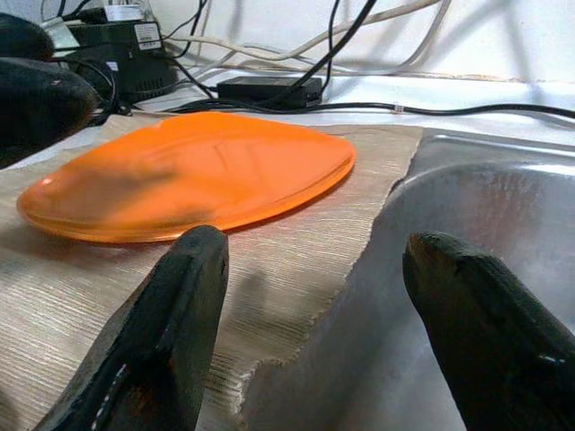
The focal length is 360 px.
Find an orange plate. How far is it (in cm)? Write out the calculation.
Position in the image: (226, 171)
Opposite edges: (18, 205), (352, 146)
Apparent size = √((352 − 18)² + (205 − 146)²) = 339 px
Real size ≈ 22.8 cm
Depth = focal length × real size ÷ apparent size = 360 × 22.8 ÷ 339 = 24.2 cm
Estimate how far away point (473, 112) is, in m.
0.376
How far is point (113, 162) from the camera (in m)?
0.292
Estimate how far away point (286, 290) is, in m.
0.154
